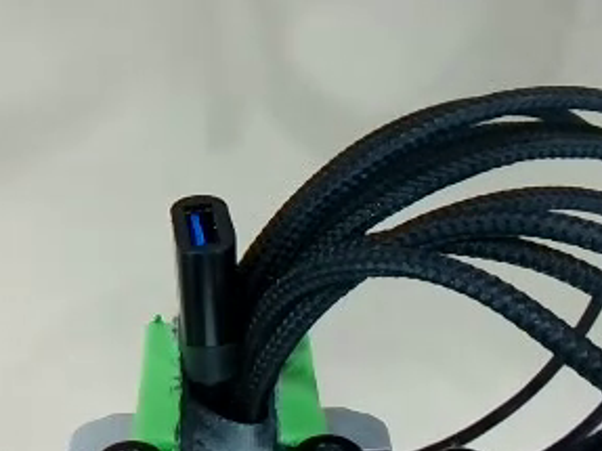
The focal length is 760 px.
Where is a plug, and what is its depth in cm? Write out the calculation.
Location: (206, 267)
Endpoints: (179, 293), (236, 288)
Apparent size = √((236 - 179)² + (293 - 288)²) = 57 px
Physical size ≈ 1.0 cm
Distance from the camera = focal length × physical size / apparent size = 760 × 1.0 / 57 = 13.3 cm
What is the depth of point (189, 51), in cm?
26.2
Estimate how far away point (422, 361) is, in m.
0.310
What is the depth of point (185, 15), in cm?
25.7
